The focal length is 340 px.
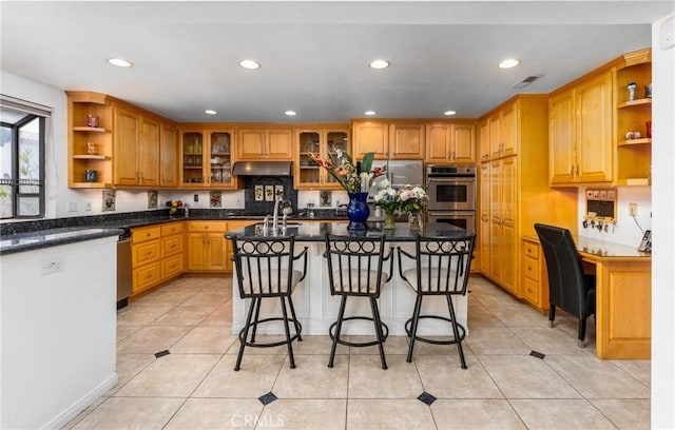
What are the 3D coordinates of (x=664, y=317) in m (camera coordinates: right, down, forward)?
(1.41, 0.44, 1.45)

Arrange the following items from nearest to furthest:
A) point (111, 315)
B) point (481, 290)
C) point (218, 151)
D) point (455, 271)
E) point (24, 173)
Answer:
point (111, 315) → point (455, 271) → point (24, 173) → point (481, 290) → point (218, 151)

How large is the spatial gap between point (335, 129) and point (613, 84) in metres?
3.41

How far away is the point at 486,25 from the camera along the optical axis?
2.24m

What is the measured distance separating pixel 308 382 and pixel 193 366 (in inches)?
35.1

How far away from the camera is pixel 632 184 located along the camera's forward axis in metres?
2.73

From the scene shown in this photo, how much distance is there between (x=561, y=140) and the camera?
3.54 meters

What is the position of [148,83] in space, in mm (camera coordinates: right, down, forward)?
(-1930, -1339, 3439)

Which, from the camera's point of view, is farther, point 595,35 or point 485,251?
point 485,251

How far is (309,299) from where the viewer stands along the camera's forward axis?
3.01 metres

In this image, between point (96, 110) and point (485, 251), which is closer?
point (96, 110)

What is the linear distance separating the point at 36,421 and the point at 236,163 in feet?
13.3

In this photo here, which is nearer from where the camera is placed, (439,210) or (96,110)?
(96,110)

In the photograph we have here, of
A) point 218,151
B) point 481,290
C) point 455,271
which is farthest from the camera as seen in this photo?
point 218,151

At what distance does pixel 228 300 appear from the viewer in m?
4.01

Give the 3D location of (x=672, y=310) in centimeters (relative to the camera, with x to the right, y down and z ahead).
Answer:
(141, 40, 142)

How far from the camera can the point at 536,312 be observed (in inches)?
139

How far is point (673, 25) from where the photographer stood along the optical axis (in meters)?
1.37

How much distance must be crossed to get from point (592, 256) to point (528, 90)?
1.95 m

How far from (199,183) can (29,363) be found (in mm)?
4064

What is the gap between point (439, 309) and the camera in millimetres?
3016

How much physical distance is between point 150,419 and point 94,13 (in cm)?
205

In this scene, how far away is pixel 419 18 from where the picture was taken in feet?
4.84
